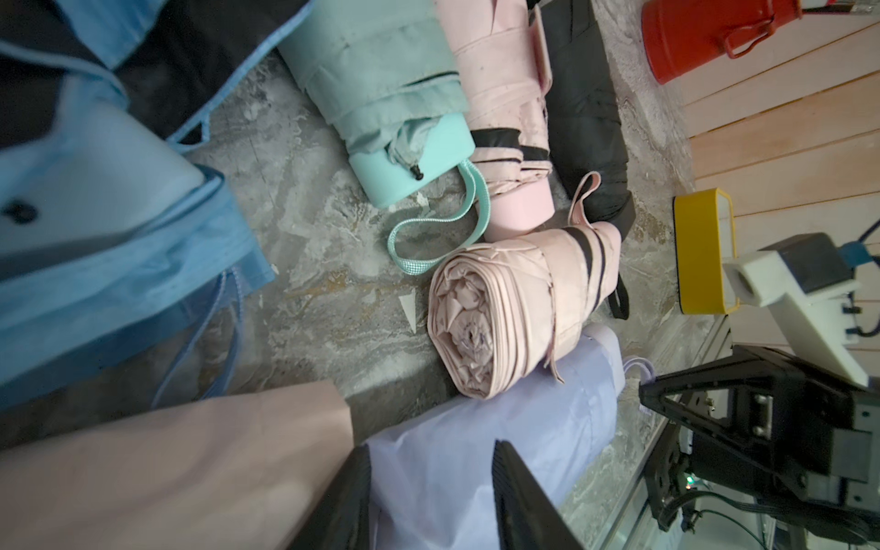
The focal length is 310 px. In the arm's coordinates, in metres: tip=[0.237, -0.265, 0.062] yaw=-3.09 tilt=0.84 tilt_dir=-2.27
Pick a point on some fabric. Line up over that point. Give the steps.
Fabric: at (209, 474)
Going straight down, the gripper lands at: (365, 416)
Gap right in the picture ≈ -0.056 m
Gap up in the picture ≈ 0.003 m
Picture right, in the arm's axes = (cos(yaw), sin(yaw)) = (cos(-3.09), sin(-3.09)) = (-0.999, -0.052)
Picture up, in the arm's axes = (-sin(yaw), cos(yaw)) = (0.052, -0.999)
Move = gap right · picture right + gap up · picture up = -0.056 · (-0.999, -0.052) + 0.003 · (0.052, -0.999) = (0.056, 0.000) m
Goal = tip + move = (0.237, -0.265) + (0.056, 0.000) = (0.293, -0.265) m
Length of the move = √(0.056² + 0.000²) = 0.056 m
Lined up to begin with (within 0.02 m)? 0.056 ≥ 0.02, so no
